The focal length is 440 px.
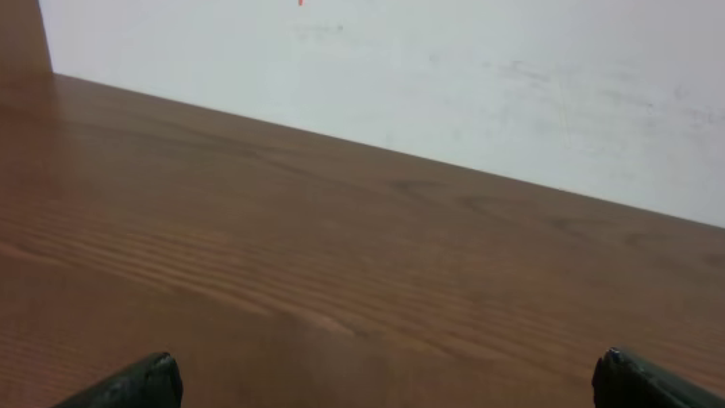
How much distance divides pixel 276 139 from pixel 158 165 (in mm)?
151

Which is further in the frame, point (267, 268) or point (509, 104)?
point (509, 104)

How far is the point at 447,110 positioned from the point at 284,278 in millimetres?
329

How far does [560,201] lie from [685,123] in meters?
0.18

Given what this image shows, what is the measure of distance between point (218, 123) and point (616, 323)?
515 mm

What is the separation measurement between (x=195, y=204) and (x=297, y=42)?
0.26m

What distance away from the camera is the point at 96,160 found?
0.47 metres

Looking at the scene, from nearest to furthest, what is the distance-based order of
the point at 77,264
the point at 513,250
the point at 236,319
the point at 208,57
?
the point at 236,319
the point at 77,264
the point at 513,250
the point at 208,57

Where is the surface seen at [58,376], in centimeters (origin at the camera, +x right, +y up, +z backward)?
(-17.5, -10.0, -25.9)

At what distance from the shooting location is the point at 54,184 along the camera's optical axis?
16.58 inches

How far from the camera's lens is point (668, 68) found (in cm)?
50.0

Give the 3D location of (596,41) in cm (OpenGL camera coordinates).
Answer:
(27.4, 19.1, -50.1)

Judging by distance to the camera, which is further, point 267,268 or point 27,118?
point 27,118

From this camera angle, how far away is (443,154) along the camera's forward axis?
0.60m

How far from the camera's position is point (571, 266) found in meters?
0.44

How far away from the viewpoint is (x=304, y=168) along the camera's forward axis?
527mm

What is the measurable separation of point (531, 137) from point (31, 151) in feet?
1.86

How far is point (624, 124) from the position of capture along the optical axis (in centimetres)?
53.8

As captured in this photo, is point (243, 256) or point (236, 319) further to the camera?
point (243, 256)

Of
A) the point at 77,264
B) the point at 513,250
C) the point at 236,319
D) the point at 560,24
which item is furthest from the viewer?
the point at 560,24

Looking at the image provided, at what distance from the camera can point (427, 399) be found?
0.917ft

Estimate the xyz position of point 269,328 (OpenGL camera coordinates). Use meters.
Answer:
(-0.065, -0.088, -0.312)

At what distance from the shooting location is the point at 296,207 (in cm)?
45.3
